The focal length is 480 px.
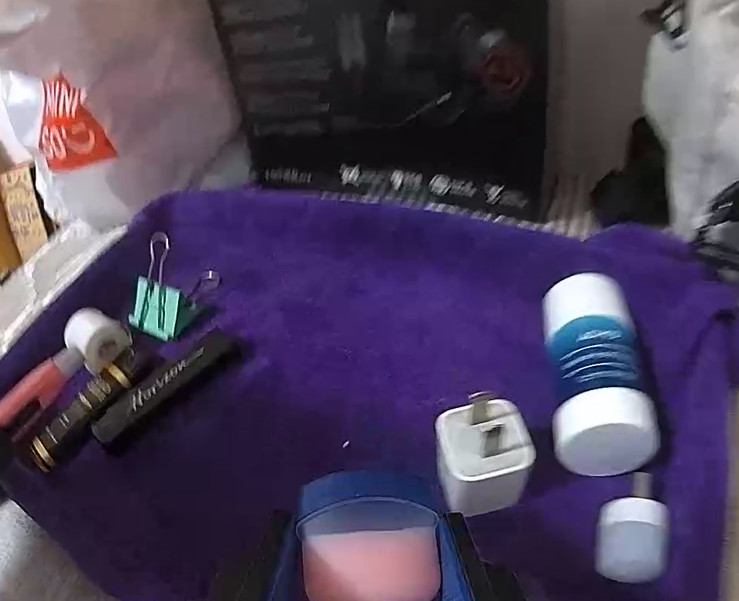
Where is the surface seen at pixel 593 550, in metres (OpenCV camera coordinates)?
(0.077, 0.080, 0.131)

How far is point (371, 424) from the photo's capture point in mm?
183

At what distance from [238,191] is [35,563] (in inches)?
9.24

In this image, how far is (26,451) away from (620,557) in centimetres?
26.3

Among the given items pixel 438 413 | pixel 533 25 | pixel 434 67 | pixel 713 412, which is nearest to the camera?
pixel 713 412

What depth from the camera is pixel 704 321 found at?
0.520 ft

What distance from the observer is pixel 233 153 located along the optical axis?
35.0 centimetres

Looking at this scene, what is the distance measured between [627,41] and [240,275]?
298mm

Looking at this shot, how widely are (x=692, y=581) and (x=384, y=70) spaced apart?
0.919 ft

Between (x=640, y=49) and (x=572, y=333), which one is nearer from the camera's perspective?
(x=572, y=333)

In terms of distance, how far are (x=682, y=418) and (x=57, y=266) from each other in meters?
0.45

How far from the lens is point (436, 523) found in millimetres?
105

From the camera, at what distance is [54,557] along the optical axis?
0.15m

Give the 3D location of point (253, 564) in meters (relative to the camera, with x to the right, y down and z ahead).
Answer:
(-0.024, 0.053, 0.084)

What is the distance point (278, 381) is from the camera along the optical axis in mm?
207

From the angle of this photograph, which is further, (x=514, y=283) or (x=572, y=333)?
(x=514, y=283)

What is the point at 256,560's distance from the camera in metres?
0.09

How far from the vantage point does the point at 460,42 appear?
230 millimetres

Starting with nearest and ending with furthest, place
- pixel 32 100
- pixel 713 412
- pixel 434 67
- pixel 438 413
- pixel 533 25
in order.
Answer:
1. pixel 713 412
2. pixel 438 413
3. pixel 533 25
4. pixel 434 67
5. pixel 32 100

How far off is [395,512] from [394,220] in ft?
0.54

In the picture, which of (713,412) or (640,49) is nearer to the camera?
(713,412)

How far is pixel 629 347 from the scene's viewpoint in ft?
0.51

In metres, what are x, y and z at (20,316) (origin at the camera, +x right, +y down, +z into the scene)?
(-0.277, -0.004, 0.308)
